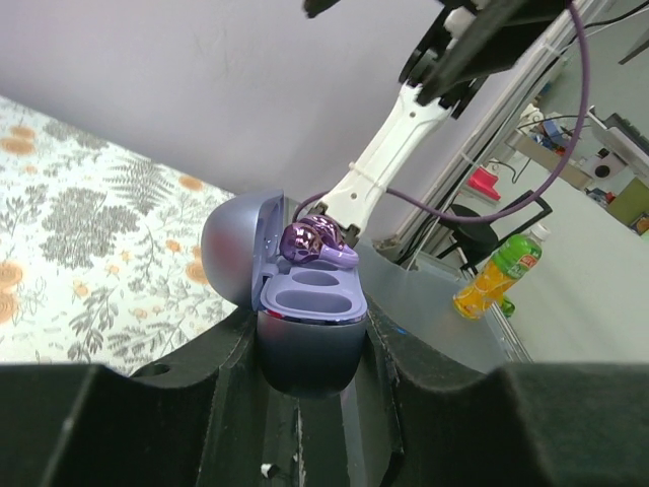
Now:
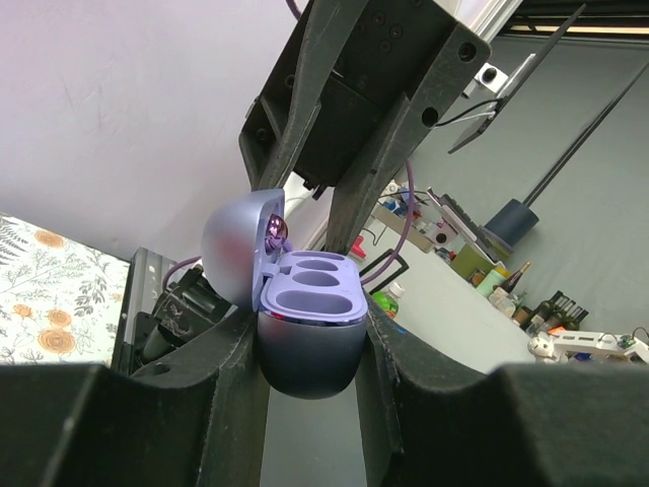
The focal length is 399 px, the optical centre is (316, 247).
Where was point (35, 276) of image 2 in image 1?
[181, 216]
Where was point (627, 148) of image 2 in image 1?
out of view
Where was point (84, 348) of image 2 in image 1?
hidden
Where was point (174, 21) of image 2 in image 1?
out of view
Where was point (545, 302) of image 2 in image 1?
out of view
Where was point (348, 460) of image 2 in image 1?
hidden
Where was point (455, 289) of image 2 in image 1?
[612, 236]
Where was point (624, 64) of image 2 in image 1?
out of view
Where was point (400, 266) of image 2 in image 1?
[541, 209]
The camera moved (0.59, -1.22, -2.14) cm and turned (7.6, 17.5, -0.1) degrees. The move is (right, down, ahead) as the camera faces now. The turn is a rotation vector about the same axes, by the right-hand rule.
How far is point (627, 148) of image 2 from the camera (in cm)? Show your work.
In image 1: out of view, so can't triangulate
Estimated depth ≈ 243.4 cm
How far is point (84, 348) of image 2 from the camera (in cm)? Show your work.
In image 1: hidden, so can't triangulate
Estimated depth ≈ 47.7 cm
